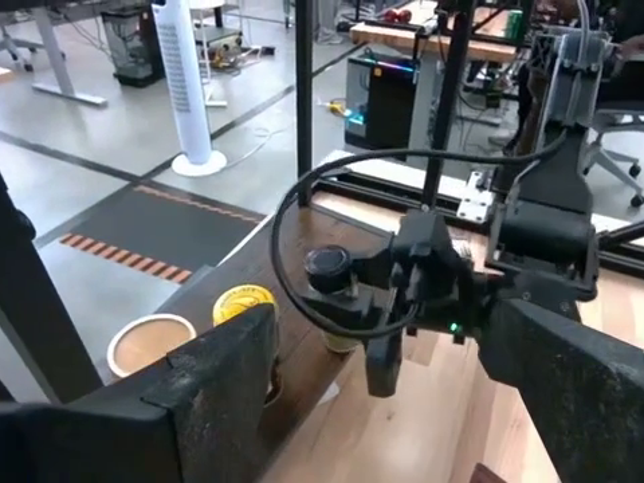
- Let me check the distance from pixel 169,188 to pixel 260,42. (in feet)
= 9.7
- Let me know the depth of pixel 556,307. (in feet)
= 0.9
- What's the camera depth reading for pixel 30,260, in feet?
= 0.4
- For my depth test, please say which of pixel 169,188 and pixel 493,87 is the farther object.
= pixel 493,87
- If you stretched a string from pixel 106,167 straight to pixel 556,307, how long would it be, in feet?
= 9.1
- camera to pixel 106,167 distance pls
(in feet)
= 8.6
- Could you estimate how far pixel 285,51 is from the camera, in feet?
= 14.9
